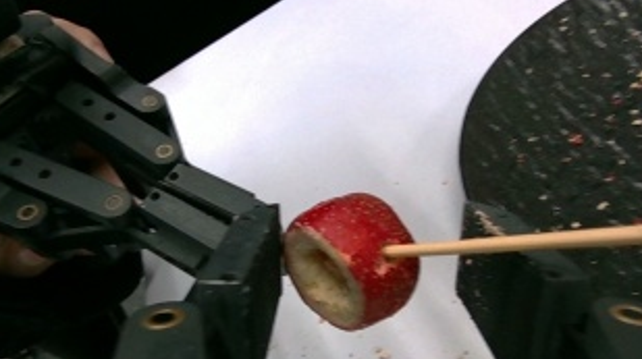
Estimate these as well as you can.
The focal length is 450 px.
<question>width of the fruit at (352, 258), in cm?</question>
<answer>2.6 centimeters.</answer>
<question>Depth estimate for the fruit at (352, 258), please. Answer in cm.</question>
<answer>8.4 centimeters.</answer>
